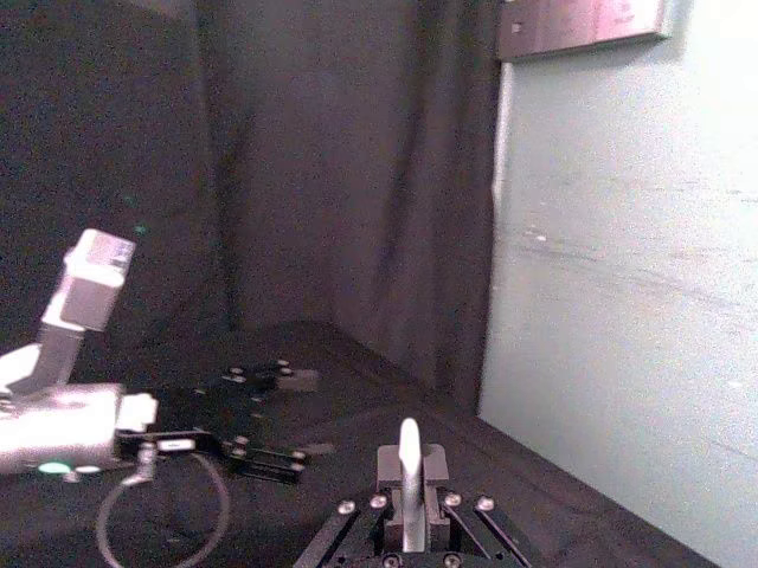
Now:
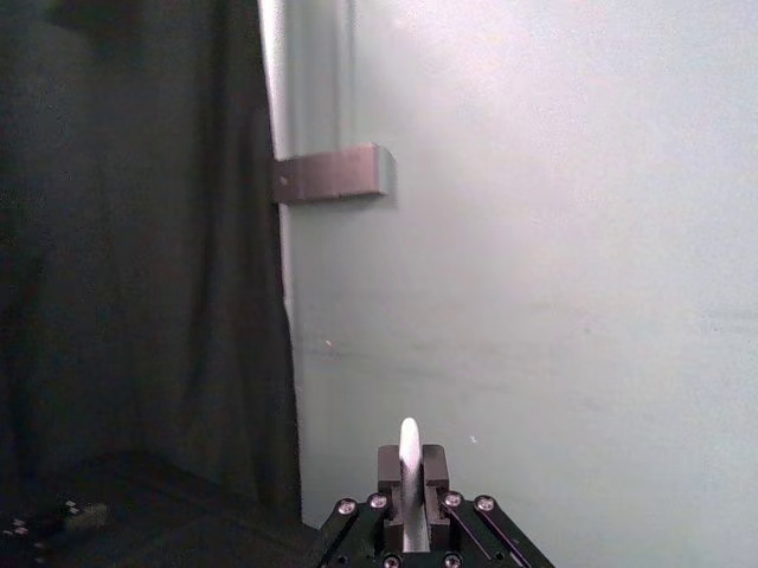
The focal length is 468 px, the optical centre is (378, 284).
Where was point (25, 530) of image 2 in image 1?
[243, 379]
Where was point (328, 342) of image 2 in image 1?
[542, 237]
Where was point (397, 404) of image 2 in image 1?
[625, 321]
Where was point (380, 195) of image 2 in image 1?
[659, 39]
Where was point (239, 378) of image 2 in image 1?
[433, 265]
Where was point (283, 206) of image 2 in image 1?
[507, 65]
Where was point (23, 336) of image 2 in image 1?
[234, 190]
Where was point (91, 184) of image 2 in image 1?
[304, 25]
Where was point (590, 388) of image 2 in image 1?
out of view
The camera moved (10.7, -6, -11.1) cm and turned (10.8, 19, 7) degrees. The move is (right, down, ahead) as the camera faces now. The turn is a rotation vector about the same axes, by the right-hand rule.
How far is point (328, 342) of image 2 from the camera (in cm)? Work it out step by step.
Same point in image 1: (542, 237)
Lens distortion: small
With the camera's turn undone = (542, 237) rotated by (-10.8, -19, -7) degrees = (379, 317)
Parallax in x = 379 − 328 = 51 px
Pixels from centre = 379 − 378 = 1 px
Depth = (focal length × move right − pixels from centre × move ahead) / parallax = (468 × 10.7 − 1 × (-11.1)) / 51 = (5007.6 − (-11.1)) / 51 = 5018.7 / 51 = 98.4 cm
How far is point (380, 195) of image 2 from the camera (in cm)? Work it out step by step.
Same point in image 1: (659, 39)
Lens distortion: small
With the camera's turn undone = (659, 39) rotated by (-10.8, -19, -7) degrees = (445, 145)
Parallax in x = 445 − 380 = 65 px
Pixels from centre = 445 − 378 = 67 px
Depth = (focal length × move right − pixels from centre × move ahead) / parallax = (468 × 10.7 − 67 × (-11.1)) / 65 = (5007.6 − (-743.7)) / 65 = 5751.3 / 65 = 88.5 cm
